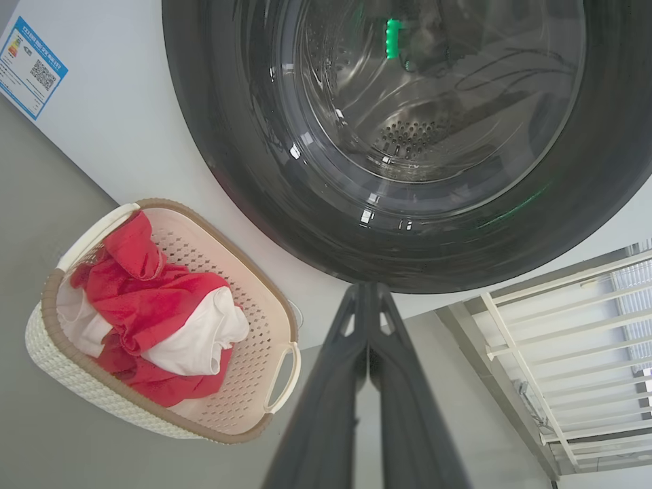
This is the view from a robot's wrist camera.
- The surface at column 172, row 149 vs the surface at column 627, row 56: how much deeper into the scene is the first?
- roughly 19.7 cm
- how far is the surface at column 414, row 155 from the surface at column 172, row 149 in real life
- roughly 30.9 cm
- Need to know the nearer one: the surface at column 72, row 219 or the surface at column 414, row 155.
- the surface at column 414, row 155
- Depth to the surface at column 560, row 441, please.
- roughly 189.3 cm
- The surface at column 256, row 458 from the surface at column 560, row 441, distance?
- roughly 232.2 cm
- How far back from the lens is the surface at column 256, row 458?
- roughly 56.3 cm
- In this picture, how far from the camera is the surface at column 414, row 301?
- roughly 50.3 cm
